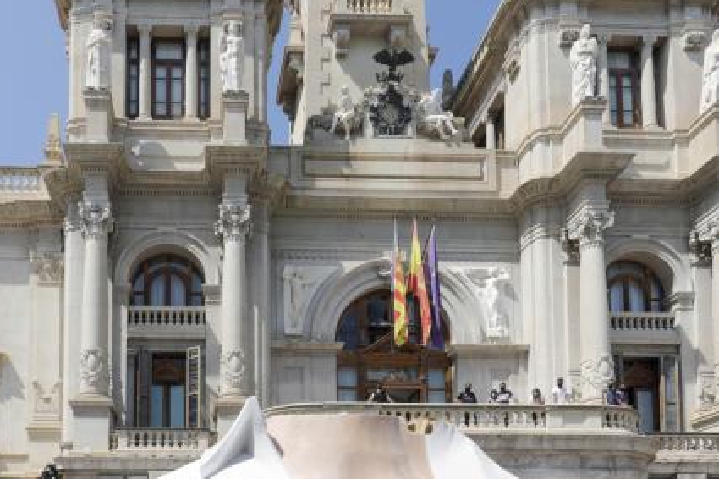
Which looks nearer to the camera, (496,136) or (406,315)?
(406,315)

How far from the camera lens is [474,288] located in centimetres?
4036

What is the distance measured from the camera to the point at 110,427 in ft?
118

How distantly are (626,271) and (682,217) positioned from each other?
212 cm

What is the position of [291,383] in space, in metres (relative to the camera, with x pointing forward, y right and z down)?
(39.11, -1.83, 3.89)

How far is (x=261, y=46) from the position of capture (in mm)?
40829

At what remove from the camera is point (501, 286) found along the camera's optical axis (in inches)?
1583

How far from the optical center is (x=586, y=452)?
3468 centimetres

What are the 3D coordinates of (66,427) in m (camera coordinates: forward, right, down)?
(36.35, -7.43, 4.77)

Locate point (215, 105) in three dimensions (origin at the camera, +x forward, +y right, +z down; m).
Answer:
(40.09, -3.98, -3.70)

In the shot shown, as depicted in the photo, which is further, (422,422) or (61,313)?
(61,313)

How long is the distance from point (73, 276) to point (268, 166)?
6.11 meters

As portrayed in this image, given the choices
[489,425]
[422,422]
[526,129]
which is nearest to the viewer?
[422,422]

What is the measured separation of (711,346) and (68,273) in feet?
56.9

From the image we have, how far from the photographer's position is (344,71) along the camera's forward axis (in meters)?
47.2

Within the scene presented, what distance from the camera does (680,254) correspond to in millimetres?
40342

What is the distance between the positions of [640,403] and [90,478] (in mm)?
15098

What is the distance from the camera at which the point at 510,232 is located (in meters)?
40.9

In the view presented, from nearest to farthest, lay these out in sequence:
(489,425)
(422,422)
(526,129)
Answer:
1. (422,422)
2. (489,425)
3. (526,129)

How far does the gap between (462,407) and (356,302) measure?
6834 millimetres

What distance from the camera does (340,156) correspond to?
1601 inches

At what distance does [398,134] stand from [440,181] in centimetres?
194
